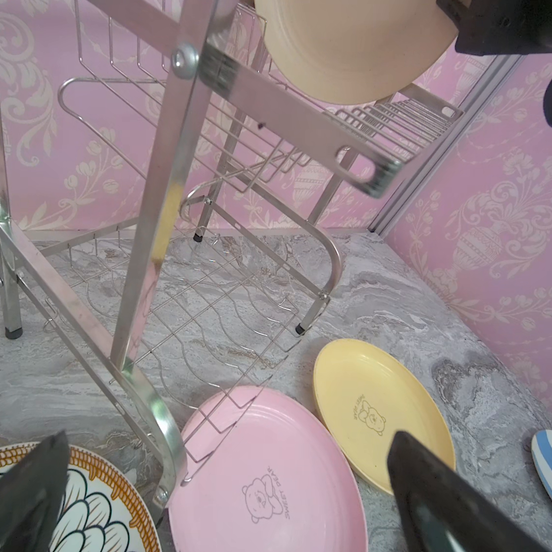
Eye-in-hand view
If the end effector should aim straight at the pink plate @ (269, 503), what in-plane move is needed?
4.3 cm to the right, then 26.4 cm down
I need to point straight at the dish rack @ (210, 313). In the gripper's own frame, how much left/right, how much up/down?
2.1 cm to the left, then 19.0 cm down
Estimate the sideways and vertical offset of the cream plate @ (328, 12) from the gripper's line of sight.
8.9 cm to the right, then 13.9 cm up
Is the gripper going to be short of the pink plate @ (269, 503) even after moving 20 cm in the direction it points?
no
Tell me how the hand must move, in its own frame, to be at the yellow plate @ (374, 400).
21.1 cm to the right, then 28.8 cm down, then 27.3 cm forward
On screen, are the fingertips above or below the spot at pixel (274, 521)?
above
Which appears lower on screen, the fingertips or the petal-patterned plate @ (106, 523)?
the petal-patterned plate @ (106, 523)
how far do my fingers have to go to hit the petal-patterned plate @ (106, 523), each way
9.6 cm to the left, then 20.7 cm down, then 8.9 cm forward
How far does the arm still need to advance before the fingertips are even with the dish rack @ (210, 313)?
33.8 cm
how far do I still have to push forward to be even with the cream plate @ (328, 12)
27.6 cm
